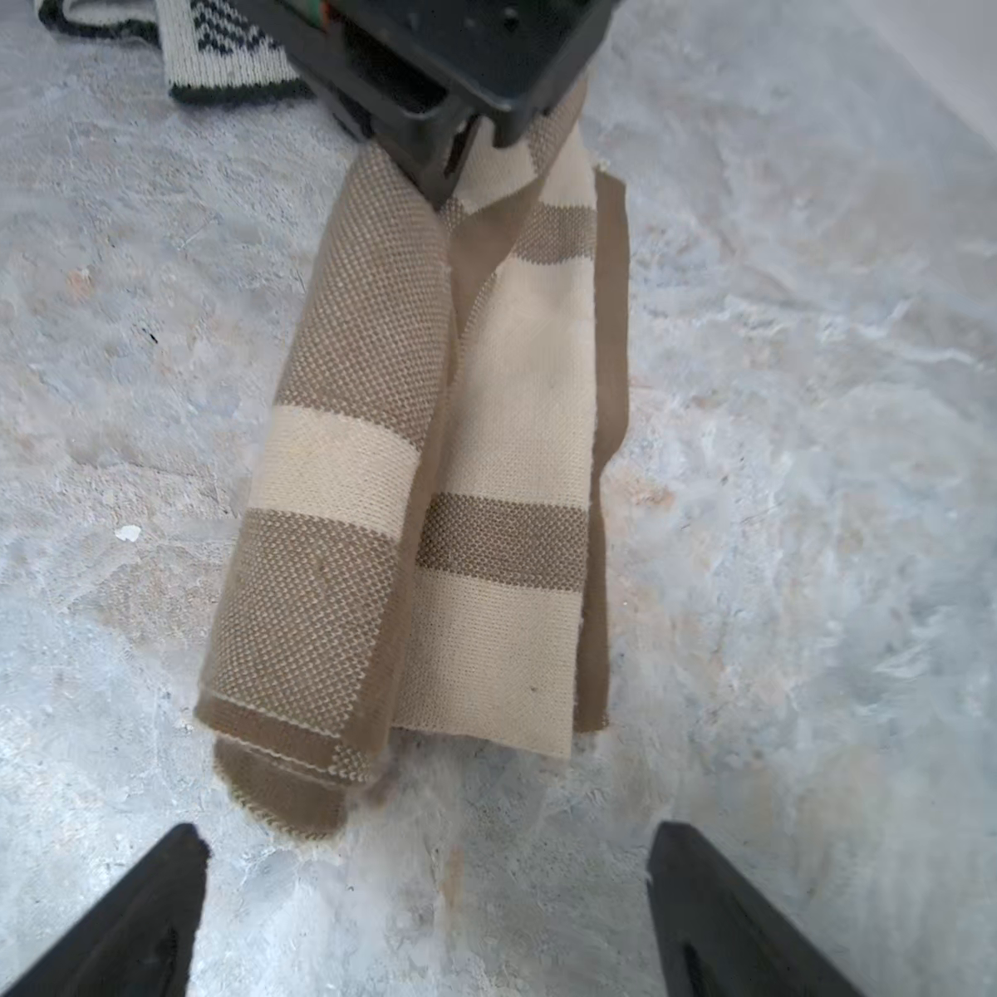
**Question:** The black-and-white knitted cloth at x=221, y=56: nearer than 0.49 m to the end effector's fingertips? Answer in JSON.
**Answer:** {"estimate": true}

**Question:** The tan scarf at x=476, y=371 sideways from the fingers: how far? Use metres. Answer in JSON. Positive means right.
**Answer:** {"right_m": 0.017}

**Question:** Robot self-check: advance 0.43 m in gripper direction; still short of the tan scarf? Answer in JSON.
**Answer:** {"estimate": false}

